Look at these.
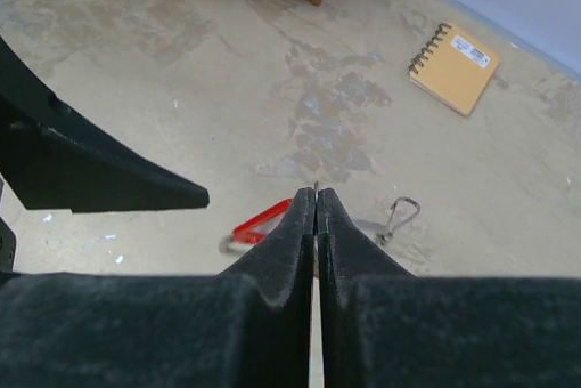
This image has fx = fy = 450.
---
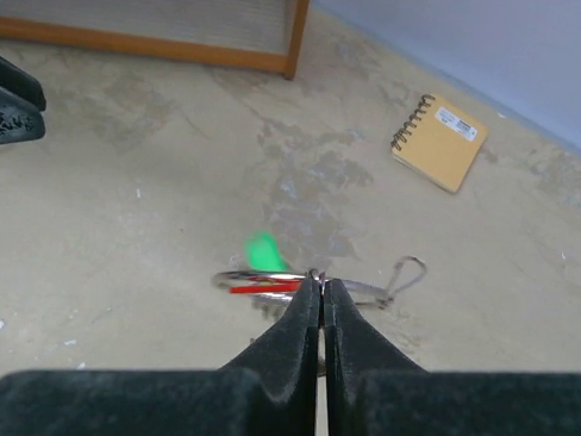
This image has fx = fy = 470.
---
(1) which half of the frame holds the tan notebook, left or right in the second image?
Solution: right
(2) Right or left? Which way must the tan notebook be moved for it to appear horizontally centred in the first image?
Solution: left
